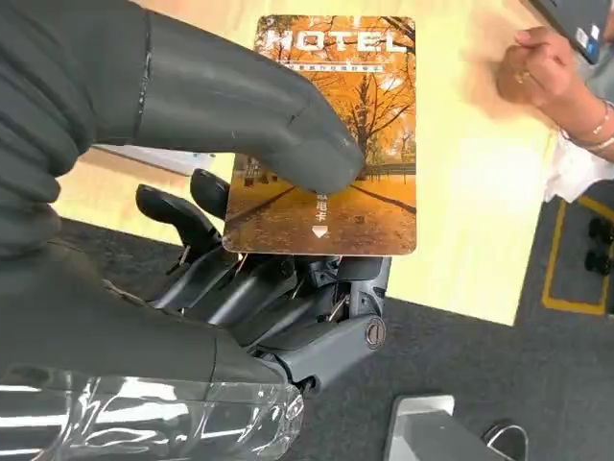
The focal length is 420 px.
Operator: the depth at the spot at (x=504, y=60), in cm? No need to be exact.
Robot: The spot at (x=504, y=60) sits about 42 cm away.
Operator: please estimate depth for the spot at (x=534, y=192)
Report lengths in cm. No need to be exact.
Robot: Roughly 48 cm.
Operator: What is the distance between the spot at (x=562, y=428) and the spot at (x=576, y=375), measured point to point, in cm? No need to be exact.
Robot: Looks like 28 cm.
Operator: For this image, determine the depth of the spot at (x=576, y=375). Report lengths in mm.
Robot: It's 2005 mm away.
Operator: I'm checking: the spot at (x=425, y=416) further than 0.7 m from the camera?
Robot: yes
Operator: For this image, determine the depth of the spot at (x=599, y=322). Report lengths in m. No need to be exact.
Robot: 2.09 m, roughly.
